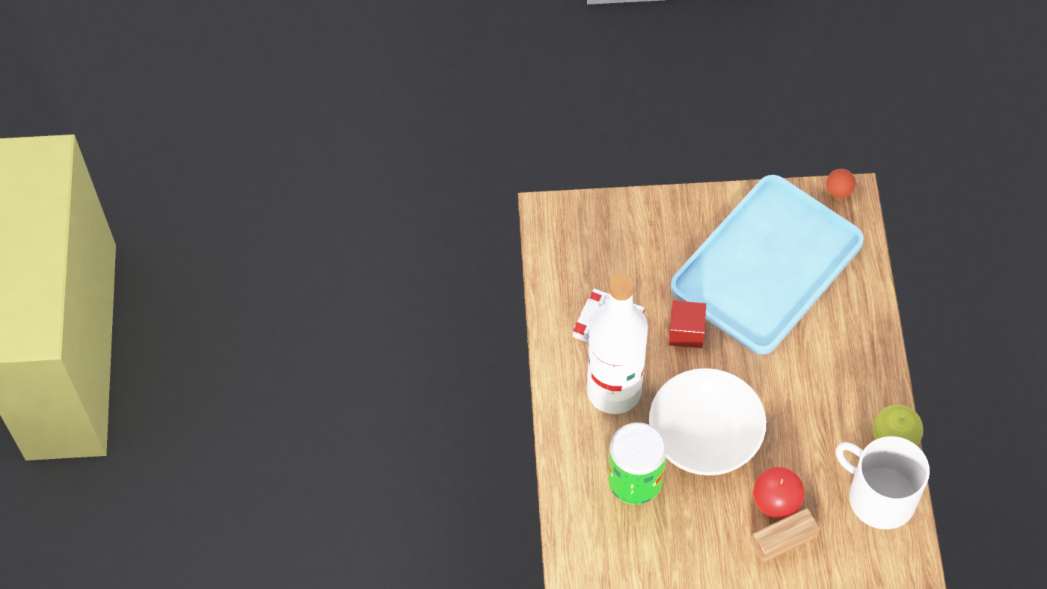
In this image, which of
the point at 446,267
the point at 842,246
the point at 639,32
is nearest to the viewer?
the point at 842,246

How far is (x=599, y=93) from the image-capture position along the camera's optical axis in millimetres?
4134

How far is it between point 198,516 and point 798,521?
1.436 meters

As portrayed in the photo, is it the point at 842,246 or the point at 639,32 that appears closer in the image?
the point at 842,246

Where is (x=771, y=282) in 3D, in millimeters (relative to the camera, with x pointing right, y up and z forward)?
(354, 18, 2842)

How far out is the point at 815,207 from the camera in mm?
2899

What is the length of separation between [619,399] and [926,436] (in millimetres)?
1226

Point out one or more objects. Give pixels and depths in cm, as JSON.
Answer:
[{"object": "ball", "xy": [840, 183], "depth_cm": 287.7}, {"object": "mug", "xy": [885, 480], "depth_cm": 269.1}]

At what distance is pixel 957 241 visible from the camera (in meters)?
3.955

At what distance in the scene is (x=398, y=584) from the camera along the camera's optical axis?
361.9 cm

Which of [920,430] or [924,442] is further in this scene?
[924,442]

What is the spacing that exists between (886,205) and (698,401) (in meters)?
1.379

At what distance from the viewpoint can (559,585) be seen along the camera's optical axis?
2.628m

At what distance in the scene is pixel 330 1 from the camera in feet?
13.960

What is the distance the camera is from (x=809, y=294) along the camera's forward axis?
9.288ft

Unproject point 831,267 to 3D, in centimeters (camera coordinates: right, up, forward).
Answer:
(44.2, 3.8, 285.2)

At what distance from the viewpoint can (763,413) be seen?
2.700m

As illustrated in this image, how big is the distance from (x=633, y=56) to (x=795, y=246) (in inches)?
54.61
